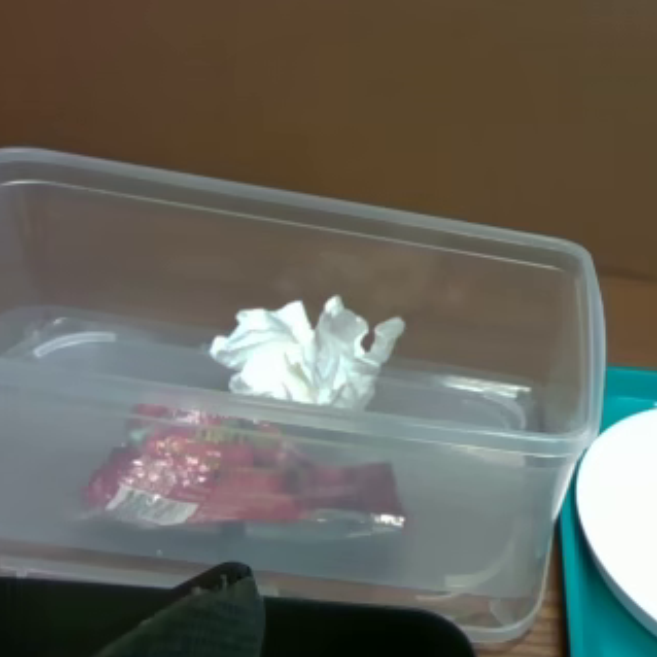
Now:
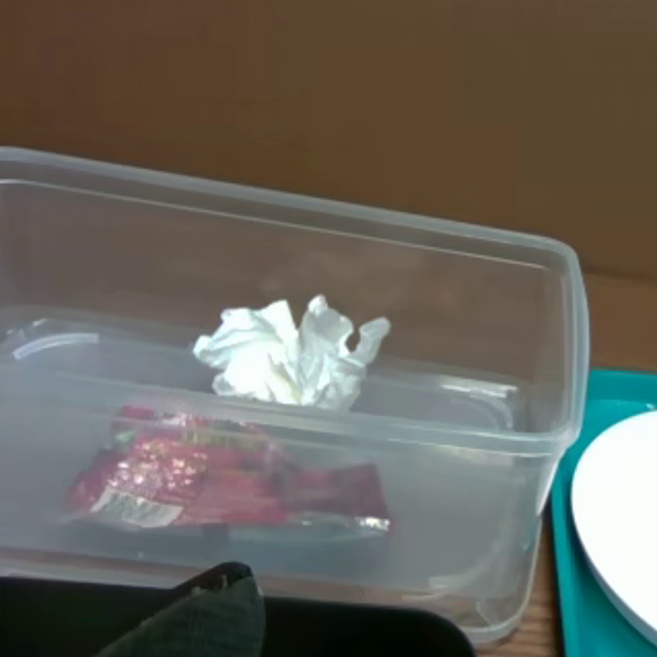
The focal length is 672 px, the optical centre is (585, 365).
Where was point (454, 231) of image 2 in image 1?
[465, 232]
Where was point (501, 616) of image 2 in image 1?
[515, 616]
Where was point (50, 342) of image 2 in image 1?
[69, 341]
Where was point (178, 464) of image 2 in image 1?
[191, 462]
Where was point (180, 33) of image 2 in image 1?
[193, 35]
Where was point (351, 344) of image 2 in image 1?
[366, 345]
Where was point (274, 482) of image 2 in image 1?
[289, 480]
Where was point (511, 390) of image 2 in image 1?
[523, 390]
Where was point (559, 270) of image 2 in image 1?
[573, 272]
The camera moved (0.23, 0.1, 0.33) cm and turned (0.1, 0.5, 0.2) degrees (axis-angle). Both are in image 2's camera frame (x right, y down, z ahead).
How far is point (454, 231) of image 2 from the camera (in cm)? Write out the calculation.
In image 1: (465, 232)
Lens distortion: small
With the camera's turn undone = (465, 232) rotated by (-0.1, -0.5, -0.2) degrees = (459, 233)
Shift in x = 459 − 454 = 5 px, too small to triangulate
Depth by eye ≈ 36.6 cm
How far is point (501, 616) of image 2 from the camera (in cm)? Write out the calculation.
In image 1: (515, 616)
Lens distortion: small
With the camera's turn undone = (515, 616) rotated by (-0.1, -0.5, -0.2) degrees = (510, 618)
Shift in x = 510 − 501 = 9 px, too small to triangulate
Depth by eye ≈ 27.4 cm
